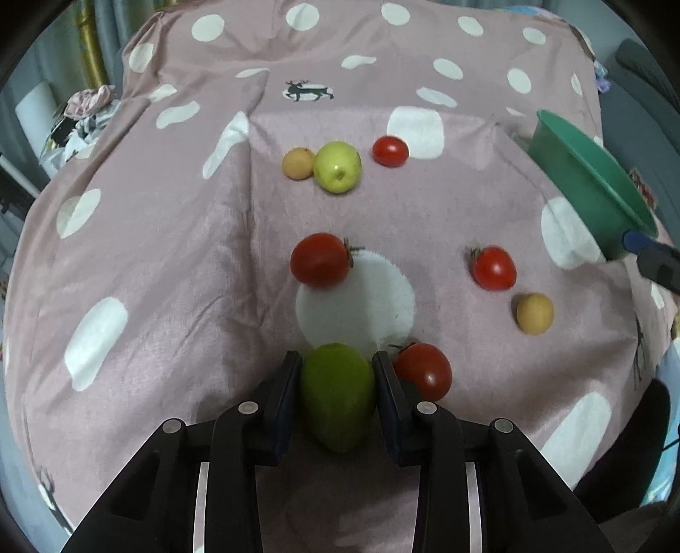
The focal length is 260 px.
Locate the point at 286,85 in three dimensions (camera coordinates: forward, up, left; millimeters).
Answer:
(294, 303, 76)

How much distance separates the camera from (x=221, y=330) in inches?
3.98

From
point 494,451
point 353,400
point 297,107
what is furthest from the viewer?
point 297,107

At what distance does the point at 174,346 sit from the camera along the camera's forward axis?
10.1 cm

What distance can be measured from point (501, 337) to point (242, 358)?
0.470 ft

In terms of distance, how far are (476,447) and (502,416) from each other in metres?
0.070

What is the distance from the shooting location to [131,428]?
0.294 feet

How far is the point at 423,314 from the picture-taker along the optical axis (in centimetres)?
14.3

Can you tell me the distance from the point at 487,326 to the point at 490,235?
77 millimetres

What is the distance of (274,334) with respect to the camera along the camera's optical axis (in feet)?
0.419

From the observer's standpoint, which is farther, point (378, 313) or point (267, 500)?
point (378, 313)

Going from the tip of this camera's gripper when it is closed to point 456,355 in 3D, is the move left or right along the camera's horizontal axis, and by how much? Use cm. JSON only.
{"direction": "right", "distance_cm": 6.6}

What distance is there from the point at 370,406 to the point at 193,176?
226mm

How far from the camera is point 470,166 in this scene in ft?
0.715

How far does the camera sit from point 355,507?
72mm

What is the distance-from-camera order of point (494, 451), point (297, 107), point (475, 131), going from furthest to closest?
point (297, 107), point (475, 131), point (494, 451)

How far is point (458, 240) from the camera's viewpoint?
17.1 centimetres

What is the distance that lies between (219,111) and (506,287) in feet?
1.179

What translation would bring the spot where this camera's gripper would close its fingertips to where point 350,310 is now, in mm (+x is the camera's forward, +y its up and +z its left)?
(11, 24, -7)

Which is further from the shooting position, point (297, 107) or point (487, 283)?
point (297, 107)

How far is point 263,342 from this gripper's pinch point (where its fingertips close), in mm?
38

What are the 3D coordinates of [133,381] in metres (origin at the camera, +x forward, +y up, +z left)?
(0.098, -0.047, 0.106)

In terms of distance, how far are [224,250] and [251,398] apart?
0.072 meters

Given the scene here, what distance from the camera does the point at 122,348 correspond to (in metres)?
0.105

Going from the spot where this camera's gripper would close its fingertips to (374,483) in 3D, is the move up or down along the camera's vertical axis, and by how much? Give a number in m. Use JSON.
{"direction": "down", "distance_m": 0.039}

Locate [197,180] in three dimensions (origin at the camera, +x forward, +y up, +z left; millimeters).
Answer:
(189, 95, 122)

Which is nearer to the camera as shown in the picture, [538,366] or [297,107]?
[538,366]
